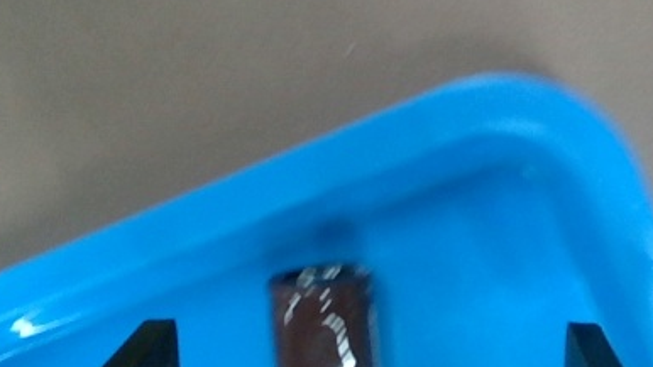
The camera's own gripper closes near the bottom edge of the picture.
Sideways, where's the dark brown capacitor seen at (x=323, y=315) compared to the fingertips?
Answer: left by 14mm
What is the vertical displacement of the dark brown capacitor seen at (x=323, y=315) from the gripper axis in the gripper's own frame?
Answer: up by 6mm
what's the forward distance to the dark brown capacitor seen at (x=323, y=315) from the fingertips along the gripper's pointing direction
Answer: 11mm
